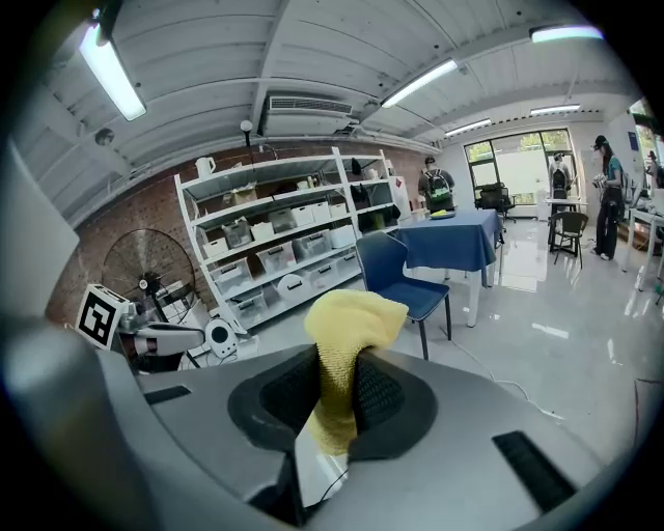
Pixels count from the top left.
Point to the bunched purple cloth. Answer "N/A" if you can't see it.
N/A
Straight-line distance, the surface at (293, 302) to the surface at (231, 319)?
About 2.4 ft
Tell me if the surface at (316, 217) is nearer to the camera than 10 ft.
Yes
